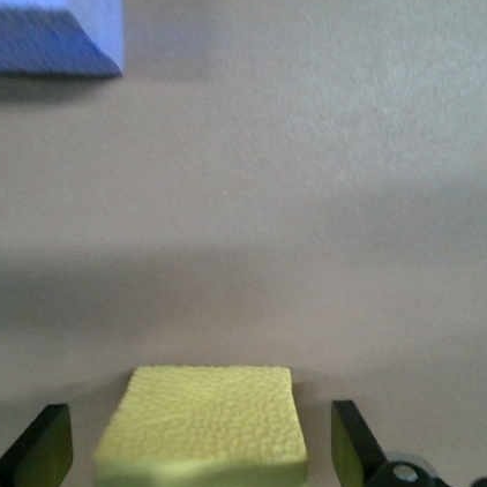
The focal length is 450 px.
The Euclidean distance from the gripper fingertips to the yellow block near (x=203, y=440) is 4.2 cm.
